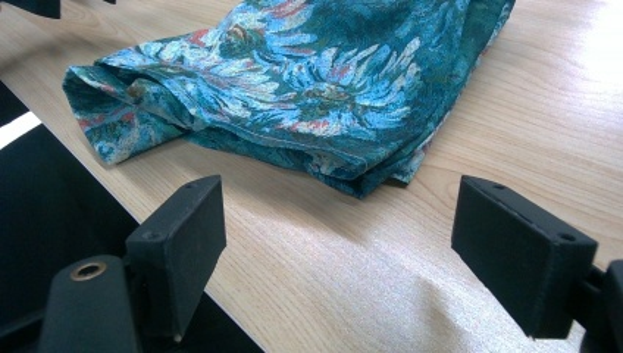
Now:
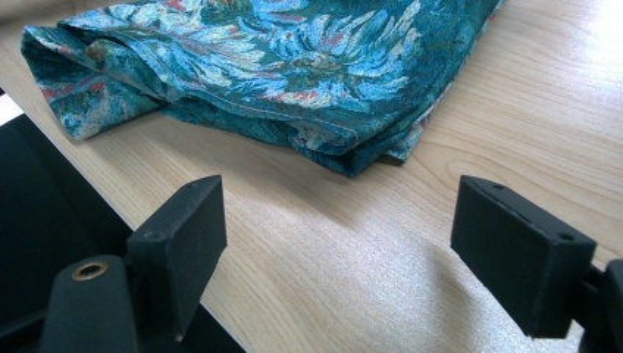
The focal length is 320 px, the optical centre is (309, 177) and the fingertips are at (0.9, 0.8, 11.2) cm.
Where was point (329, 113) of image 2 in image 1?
[340, 141]
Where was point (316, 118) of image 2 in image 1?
[329, 147]
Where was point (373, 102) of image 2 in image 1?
[379, 130]
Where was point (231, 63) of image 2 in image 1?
[249, 96]
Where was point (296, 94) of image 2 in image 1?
[309, 124]
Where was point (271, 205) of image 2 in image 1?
[288, 224]
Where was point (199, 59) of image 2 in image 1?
[221, 93]
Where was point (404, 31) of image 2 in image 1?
[406, 65]
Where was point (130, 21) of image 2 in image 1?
[158, 58]
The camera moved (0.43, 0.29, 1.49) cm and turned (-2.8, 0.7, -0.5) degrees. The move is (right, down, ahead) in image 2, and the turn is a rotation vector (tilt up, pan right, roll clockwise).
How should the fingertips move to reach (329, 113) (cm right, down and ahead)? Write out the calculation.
In image 1: (340, 141)
Lens distortion: small, but the shift is too small to rely on once the turn is undone
Depth by eye ≈ 13.1 cm
Right of the camera = (x - centre x) · depth / focal length = (329 - 309) · 13.1 / 320 = 0.8 cm
Down from the camera = (y - centre y) · depth / focal length = (113 - 177) · 13.1 / 320 = -2.6 cm
Offset = (right, down, depth) - fingertips = (0.8, -2.6, 13.1) - (0.9, 0.8, 11.2) = (-0.1, -3.4, 1.9) cm
If I closed now, would that point be between the fingertips? no
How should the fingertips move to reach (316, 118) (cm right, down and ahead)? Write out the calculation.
In image 1: (329, 147)
Lens distortion: small, but the shift is too small to rely on once the turn is undone
Depth by eye ≈ 12.4 cm
Right of the camera = (x - centre x) · depth / focal length = (316 - 309) · 12.4 / 320 = 0.3 cm
Down from the camera = (y - centre y) · depth / focal length = (118 - 177) · 12.4 / 320 = -2.3 cm
Offset = (right, down, depth) - fingertips = (0.3, -2.3, 12.4) - (0.9, 0.8, 11.2) = (-0.6, -3.1, 1.2) cm
If I closed now, would that point be between the fingertips? no
